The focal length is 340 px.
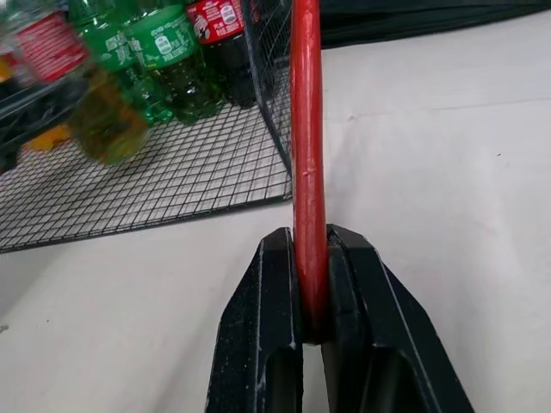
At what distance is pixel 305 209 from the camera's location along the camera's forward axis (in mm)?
77

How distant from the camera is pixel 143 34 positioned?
302 mm

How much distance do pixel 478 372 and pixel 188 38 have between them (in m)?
0.337

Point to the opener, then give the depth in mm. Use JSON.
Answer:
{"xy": [307, 128], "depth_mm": 84}

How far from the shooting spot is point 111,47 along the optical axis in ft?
1.093

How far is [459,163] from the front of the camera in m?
0.200

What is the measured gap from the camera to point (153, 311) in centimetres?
18.5

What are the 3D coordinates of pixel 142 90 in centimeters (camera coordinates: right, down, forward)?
(-13.8, -12.6, 36.7)

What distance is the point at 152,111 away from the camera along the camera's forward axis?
0.385 metres

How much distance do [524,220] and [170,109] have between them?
0.323 metres

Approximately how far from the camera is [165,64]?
0.322 m

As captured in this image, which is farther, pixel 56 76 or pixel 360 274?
pixel 56 76

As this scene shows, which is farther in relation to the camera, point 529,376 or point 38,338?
point 38,338

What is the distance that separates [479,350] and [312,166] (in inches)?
3.95

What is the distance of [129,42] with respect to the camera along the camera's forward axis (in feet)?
1.043

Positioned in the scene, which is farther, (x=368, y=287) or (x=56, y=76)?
(x=56, y=76)

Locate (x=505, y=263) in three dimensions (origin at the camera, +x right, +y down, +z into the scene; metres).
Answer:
(0.102, 0.025, 0.145)

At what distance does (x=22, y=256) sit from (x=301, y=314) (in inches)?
11.02
